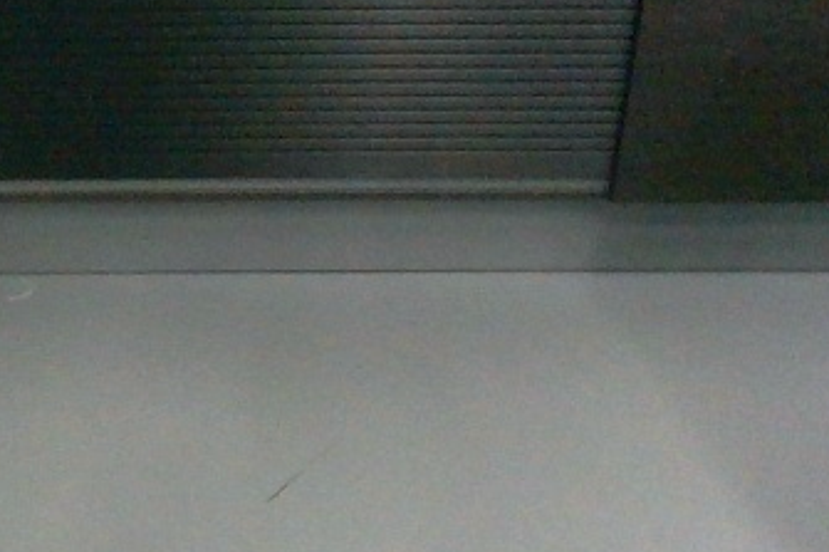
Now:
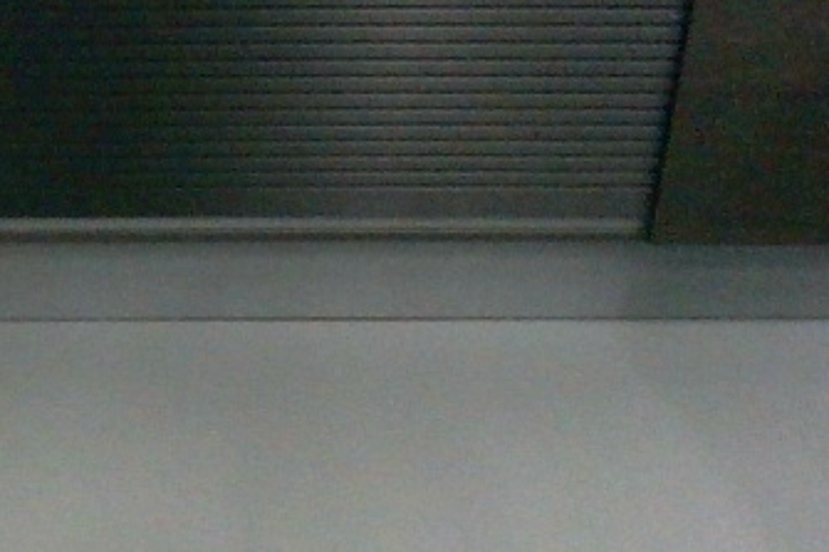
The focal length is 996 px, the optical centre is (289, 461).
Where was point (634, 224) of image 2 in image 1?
[600, 183]
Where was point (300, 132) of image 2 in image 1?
[303, 103]
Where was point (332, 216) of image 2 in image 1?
[331, 178]
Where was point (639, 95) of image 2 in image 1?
[600, 69]
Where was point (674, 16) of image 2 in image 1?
[628, 0]
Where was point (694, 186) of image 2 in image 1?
[648, 150]
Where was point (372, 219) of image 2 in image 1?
[366, 180]
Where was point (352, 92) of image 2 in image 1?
[348, 68]
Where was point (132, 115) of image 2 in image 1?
[156, 88]
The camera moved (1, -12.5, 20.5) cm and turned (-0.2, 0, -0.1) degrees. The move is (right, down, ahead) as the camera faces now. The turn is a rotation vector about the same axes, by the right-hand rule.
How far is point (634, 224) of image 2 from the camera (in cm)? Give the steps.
Same point in image 1: (600, 183)
Lens distortion: small
With the camera's turn undone = (600, 183) rotated by (0.2, 0, 0.1) degrees = (601, 180)
Disparity in y = 180 - 224 = -44 px
Pixels from centre = 180 - 461 = -281 px
Depth = (focal length * move down - pixels from centre * move ahead) / disparity = (996 * (-12.5) - (-281) * 20.5) / (-44) = (-12450 - (-5760.5)) / (-44) = -6689.5 / (-44) = 152.0 cm
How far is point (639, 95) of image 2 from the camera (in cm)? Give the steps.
Same point in image 1: (600, 69)
Lens distortion: small
With the camera's turn undone = (600, 69) rotated by (0.2, 0, 0.1) degrees = (601, 66)
Disparity in x = 601 - 639 = -38 px
Pixels from centre = 601 - 289 = 312 px
Depth = (focal length * move right - pixels from centre * move ahead) / disparity = (996 * 1 - 312 * 20.5) / (-38) = (996 - 6396) / (-38) = -5400 / (-38) = 142.1 cm
